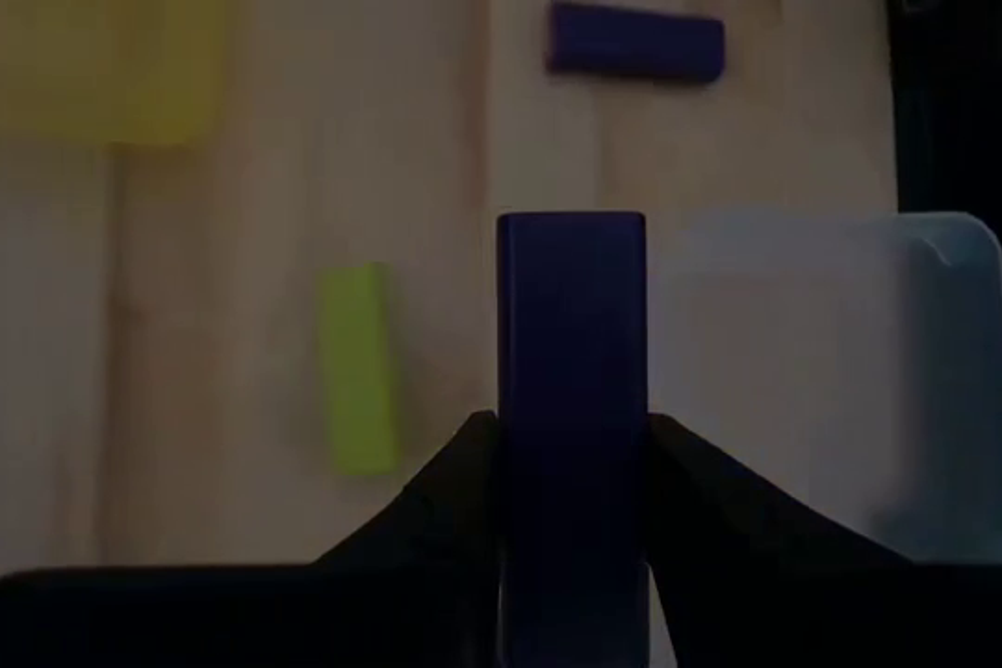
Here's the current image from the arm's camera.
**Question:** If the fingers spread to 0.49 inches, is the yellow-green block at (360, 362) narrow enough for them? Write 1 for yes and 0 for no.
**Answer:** 0

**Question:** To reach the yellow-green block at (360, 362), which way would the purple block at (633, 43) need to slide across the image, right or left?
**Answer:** left

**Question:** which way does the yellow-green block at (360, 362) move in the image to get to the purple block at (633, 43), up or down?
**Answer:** up

